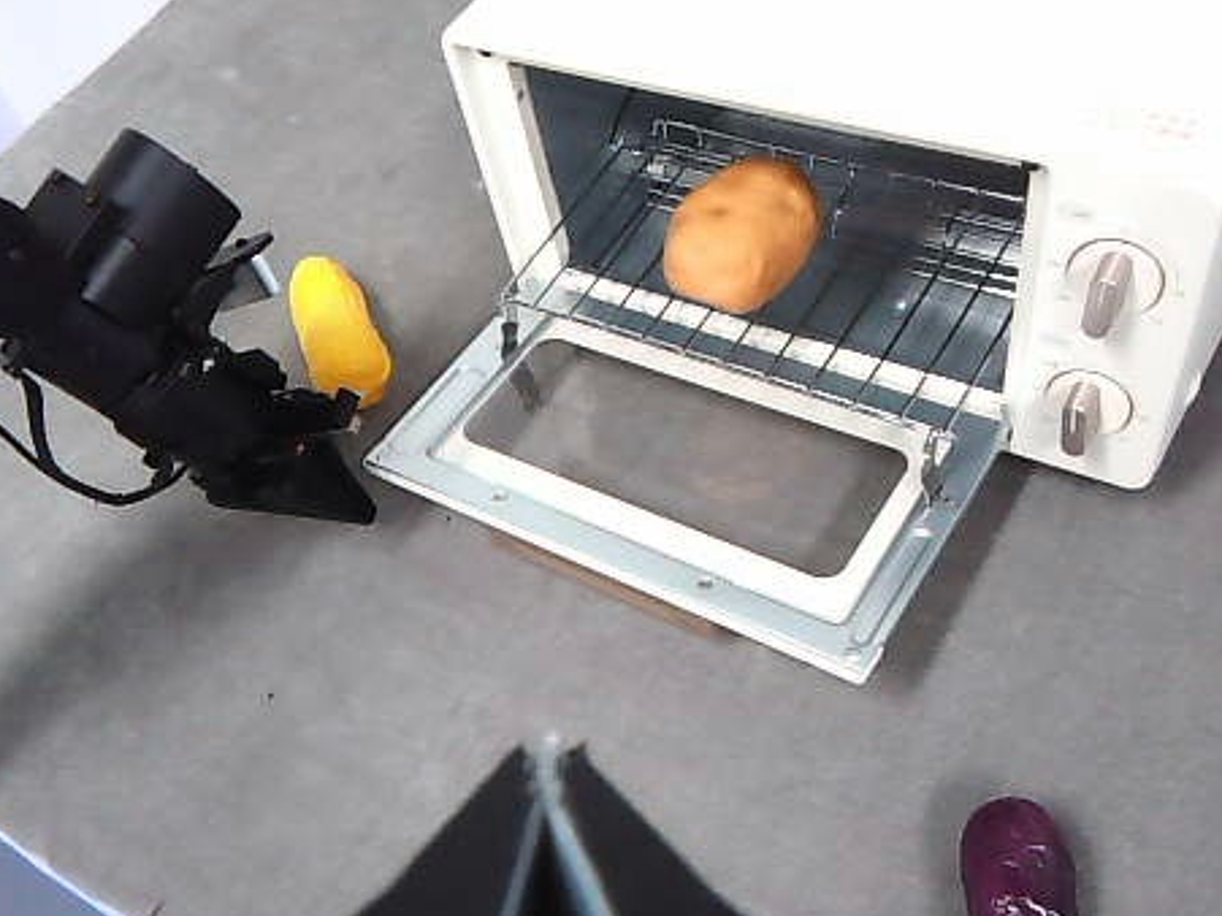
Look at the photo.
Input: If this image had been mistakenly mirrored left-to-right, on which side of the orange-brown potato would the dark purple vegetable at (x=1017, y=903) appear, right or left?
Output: left
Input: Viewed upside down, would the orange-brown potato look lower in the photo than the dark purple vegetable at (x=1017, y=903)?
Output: yes
